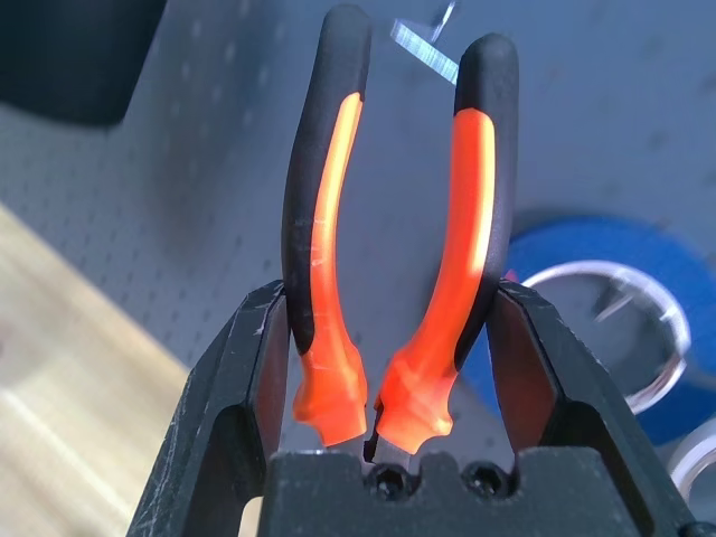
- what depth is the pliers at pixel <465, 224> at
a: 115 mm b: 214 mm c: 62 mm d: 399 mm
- a: 115 mm
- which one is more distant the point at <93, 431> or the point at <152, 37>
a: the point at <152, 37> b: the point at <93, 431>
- b: the point at <93, 431>
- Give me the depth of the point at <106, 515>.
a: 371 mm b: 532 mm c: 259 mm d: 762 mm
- c: 259 mm
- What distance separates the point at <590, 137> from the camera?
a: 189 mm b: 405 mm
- a: 189 mm
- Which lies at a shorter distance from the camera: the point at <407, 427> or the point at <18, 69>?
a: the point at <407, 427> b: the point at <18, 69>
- a: the point at <407, 427>
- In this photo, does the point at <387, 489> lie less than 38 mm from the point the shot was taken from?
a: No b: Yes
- a: No
